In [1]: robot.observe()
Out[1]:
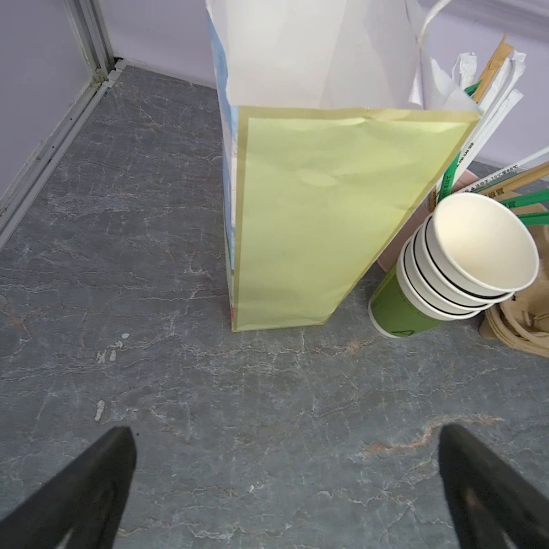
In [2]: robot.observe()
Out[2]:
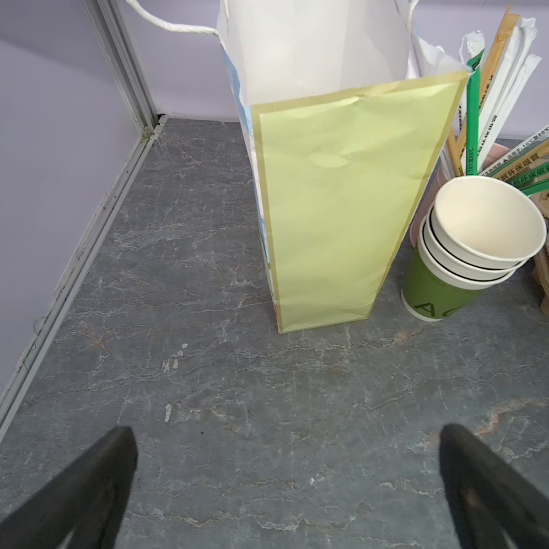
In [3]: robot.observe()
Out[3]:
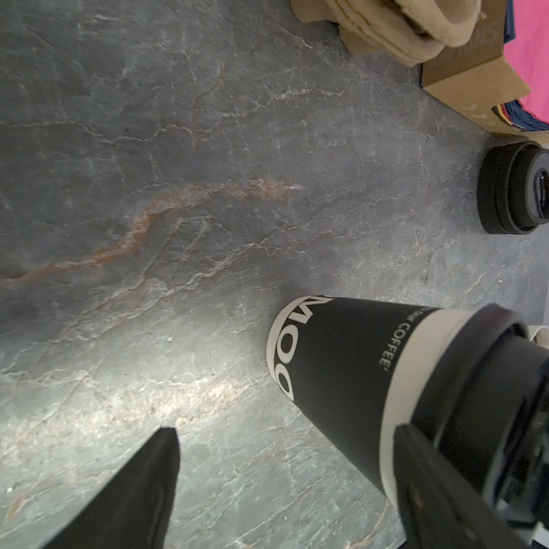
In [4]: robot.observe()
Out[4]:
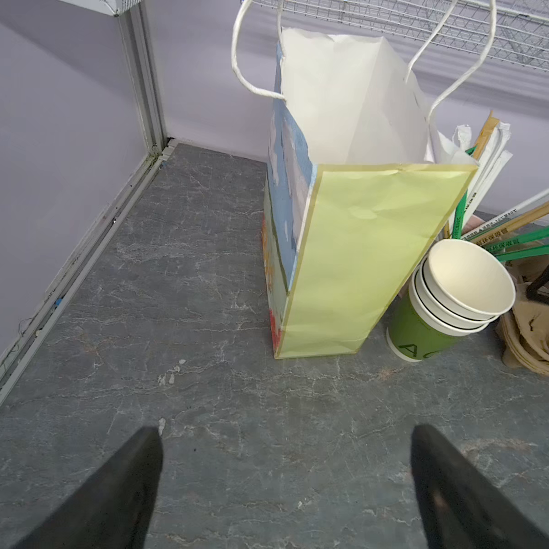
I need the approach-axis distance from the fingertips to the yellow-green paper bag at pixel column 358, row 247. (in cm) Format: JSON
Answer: {"estimate_cm": 16.0}
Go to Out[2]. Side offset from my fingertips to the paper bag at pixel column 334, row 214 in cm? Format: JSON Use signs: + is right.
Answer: {"right_cm": 4.0}
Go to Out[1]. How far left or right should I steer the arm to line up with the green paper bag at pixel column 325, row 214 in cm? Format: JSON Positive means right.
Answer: {"right_cm": 2.9}
